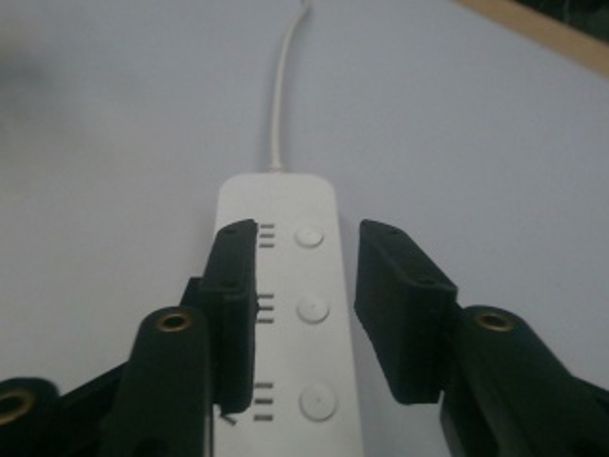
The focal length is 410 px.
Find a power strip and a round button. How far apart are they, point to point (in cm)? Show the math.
Power strip: pixel (299, 423), depth ≈ 16.3 cm
Round button: pixel (316, 397), depth ≈ 16.8 cm
Difference in the image plane ≈ 1.1 cm
Depth difference = 16.8 - 16.3 = 0.5 cm
Total distance = √(difference in the image plane² + depth difference²) = √(1.1² + 0.5²) = 1.2 cm
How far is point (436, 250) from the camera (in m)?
0.25
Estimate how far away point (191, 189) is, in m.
0.28
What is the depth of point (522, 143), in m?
0.30
